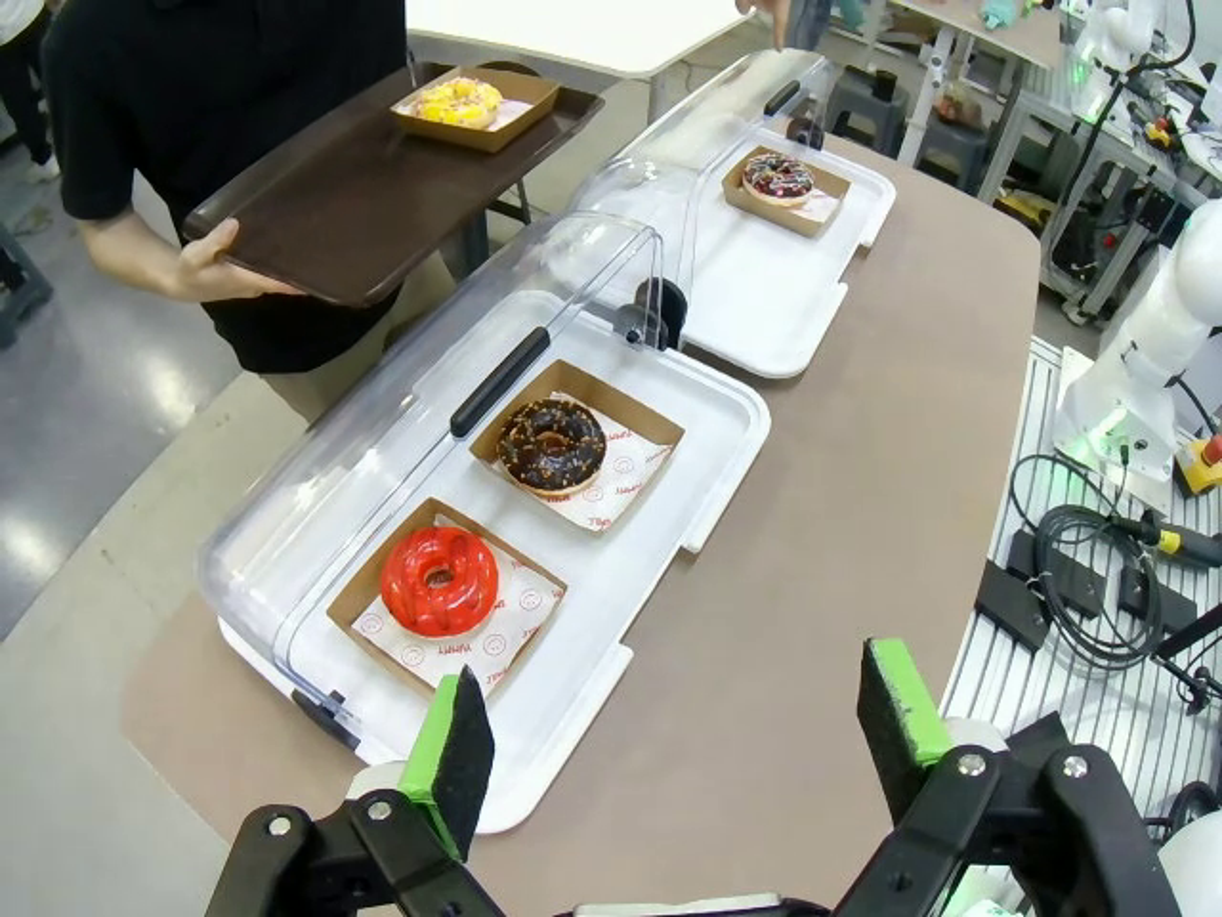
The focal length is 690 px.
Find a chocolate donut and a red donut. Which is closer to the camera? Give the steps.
Chocolate donut: at (554, 444), depth: about 59.5 cm
Red donut: at (440, 574), depth: about 52.0 cm
Comparison: 52.0 < 59.5
Closer to the camera: red donut
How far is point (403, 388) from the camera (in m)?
0.565
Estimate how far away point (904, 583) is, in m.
0.573
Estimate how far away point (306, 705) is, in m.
0.441
